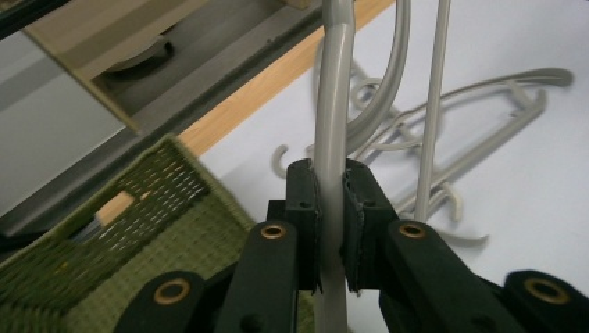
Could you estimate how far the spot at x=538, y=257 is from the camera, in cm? 30.4 centimetres
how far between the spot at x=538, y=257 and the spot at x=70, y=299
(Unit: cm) 53.9 centimetres
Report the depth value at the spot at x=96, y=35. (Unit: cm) 117.1 centimetres
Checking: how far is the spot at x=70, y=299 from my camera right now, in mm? 374 millimetres
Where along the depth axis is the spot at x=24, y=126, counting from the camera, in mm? 1131 millimetres
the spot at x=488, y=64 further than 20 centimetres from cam yes
